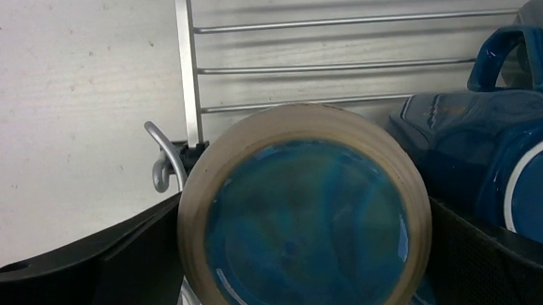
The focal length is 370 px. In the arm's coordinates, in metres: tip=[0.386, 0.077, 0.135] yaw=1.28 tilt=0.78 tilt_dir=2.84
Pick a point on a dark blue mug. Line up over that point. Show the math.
Dark blue mug: pixel (509, 155)
Going straight down, the gripper lands at: (302, 186)
Gap right in the picture ≈ 0.067 m
Gap up in the picture ≈ 0.016 m
Picture right, in the arm's axes = (cos(yaw), sin(yaw)) = (cos(1.28), sin(1.28)) = (0.287, 0.958)
Picture up, in the arm's axes = (-sin(yaw), cos(yaw)) = (-0.958, 0.287)
Move = gap right × picture right + gap up × picture up = 0.067 × (0.287, 0.958) + 0.016 × (-0.958, 0.287) = (0.004, 0.069) m
New position = tip + move = (0.386, 0.077) + (0.004, 0.069) = (0.390, 0.146) m
Length of the move = √(0.004² + 0.069²) = 0.069 m
Already lined up (within 0.02 m)? 0.069 ≥ 0.02, so no
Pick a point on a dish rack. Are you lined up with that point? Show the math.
Dish rack: pixel (353, 11)
Going straight down, the gripper lands at: (302, 186)
Gap right in the picture ≈ 0.036 m
Gap up in the picture ≈ 0.099 m
Picture right, in the arm's axes = (cos(yaw), sin(yaw)) = (cos(1.28), sin(1.28)) = (0.287, 0.958)
Picture up, in the arm's axes = (-sin(yaw), cos(yaw)) = (-0.958, 0.287)
Move = gap right × picture right + gap up × picture up = 0.036 × (0.287, 0.958) + 0.099 × (-0.958, 0.287) = (-0.085, 0.063) m
New position = tip + move = (0.386, 0.077) + (-0.085, 0.063) = (0.301, 0.140) m
Length of the move = √((-0.085)² + 0.063²) = 0.106 m
Lined up (within 0.02 m)? 0.106 ≥ 0.02, so no
